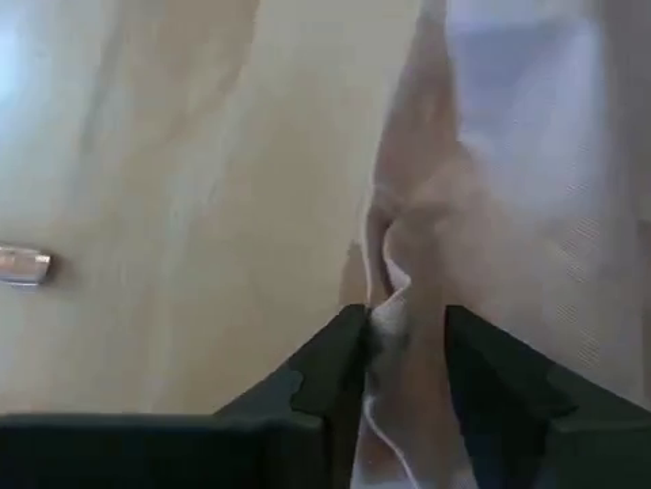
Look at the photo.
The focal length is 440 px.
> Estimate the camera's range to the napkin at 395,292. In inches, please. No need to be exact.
Around 4 inches
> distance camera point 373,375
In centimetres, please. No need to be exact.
Around 10 centimetres
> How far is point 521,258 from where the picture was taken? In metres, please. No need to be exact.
Around 0.11 metres
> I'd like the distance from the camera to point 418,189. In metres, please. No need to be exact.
Around 0.12 metres
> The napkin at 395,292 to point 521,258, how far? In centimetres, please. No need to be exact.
Around 3 centimetres
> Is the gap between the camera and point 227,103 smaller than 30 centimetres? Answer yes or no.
Yes
